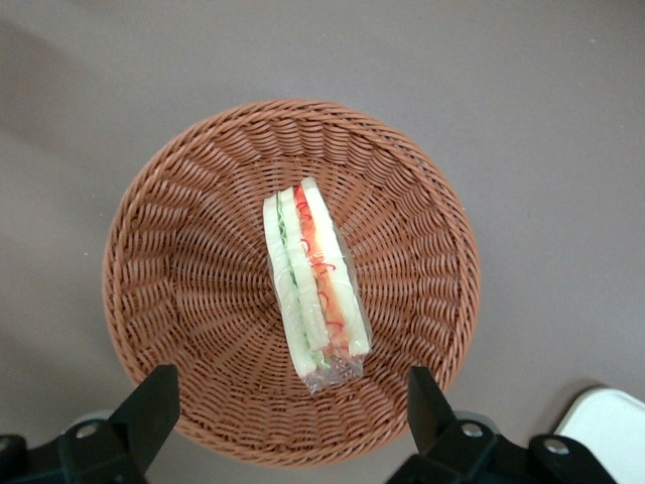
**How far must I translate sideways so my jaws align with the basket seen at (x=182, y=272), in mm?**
left: 111 millimeters

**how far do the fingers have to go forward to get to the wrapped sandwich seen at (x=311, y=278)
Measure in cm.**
9.4 centimeters

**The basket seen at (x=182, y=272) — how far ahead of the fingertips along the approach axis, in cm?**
18.1 centimeters

